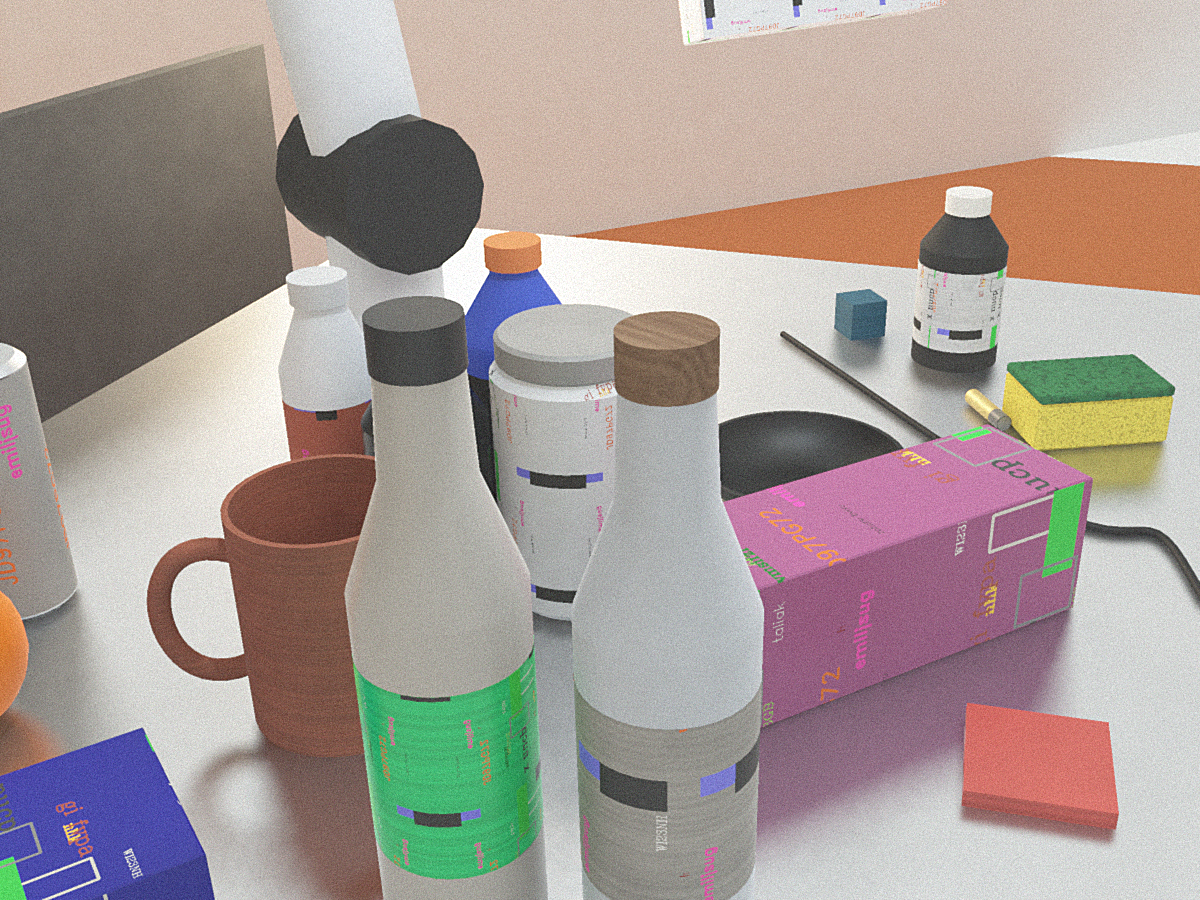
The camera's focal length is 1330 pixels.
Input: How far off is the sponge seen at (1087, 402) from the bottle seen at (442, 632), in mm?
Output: 530
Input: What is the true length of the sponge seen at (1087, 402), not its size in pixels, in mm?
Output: 99
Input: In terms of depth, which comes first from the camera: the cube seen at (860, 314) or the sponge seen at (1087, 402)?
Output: sponge
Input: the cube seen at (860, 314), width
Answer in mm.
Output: 36
